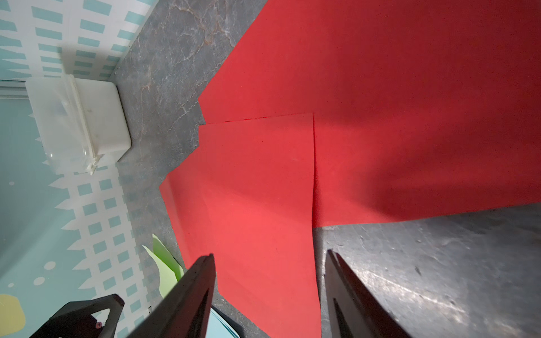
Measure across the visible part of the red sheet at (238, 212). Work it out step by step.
Physical size ≈ 21.4 cm
Endpoints: (235, 122), (242, 313)
Size in pixels = sqrt((242 - 235)^2 + (313 - 122)^2) = 191 px
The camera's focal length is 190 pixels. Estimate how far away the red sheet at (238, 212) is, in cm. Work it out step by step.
Depth = focal length * physical size / size in pixels = 190 * 21.4 / 191 = 21.3 cm
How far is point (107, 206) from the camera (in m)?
0.621
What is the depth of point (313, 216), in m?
0.139
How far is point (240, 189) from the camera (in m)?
0.190
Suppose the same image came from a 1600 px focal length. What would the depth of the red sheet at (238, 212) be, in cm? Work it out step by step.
Depth = focal length * physical size / size in pixels = 1600 * 21.4 / 191 = 179.3 cm
